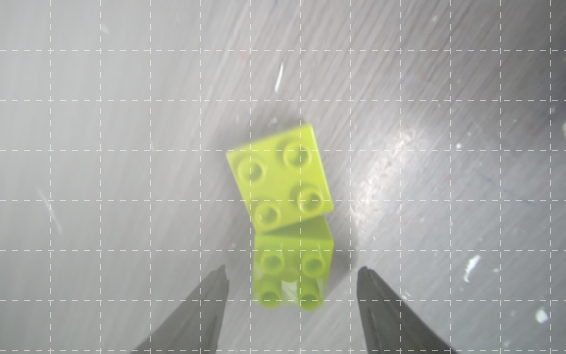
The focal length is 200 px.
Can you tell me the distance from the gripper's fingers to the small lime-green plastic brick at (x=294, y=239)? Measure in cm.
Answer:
3.2
